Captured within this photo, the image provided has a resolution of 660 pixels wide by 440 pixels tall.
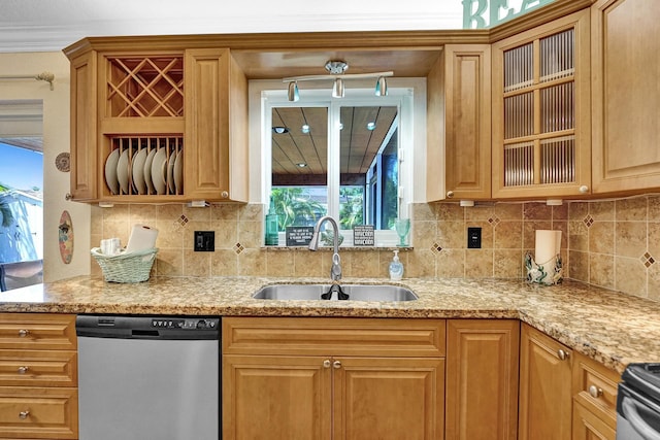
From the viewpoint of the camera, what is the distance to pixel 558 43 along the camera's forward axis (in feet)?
5.16

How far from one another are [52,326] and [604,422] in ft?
6.74

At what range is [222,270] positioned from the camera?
214cm

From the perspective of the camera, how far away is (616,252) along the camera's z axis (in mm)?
1691

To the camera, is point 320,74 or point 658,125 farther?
point 320,74

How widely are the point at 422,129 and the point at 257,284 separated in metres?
1.35

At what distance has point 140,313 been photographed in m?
1.47

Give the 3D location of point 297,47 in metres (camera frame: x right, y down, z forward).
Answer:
(-0.17, -0.90, 1.80)

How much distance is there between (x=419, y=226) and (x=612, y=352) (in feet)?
4.04

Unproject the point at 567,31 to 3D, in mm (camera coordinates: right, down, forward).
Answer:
(1063, -844, 1545)

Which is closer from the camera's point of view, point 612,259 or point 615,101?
point 615,101

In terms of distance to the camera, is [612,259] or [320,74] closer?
[612,259]

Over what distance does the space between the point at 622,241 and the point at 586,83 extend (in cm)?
77

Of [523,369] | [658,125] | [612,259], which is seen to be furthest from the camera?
[612,259]

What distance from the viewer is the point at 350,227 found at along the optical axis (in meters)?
2.27

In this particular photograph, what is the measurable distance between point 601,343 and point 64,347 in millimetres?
2016

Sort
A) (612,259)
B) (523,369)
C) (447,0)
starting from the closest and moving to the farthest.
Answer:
(523,369), (612,259), (447,0)

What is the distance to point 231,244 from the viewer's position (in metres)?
2.14

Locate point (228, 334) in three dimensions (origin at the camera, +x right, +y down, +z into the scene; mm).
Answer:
(-429, 484, 1460)

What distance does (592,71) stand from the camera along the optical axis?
1.45 metres

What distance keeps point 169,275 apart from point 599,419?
2125mm

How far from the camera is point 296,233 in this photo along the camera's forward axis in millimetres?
2156

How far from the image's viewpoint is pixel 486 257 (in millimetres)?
2078
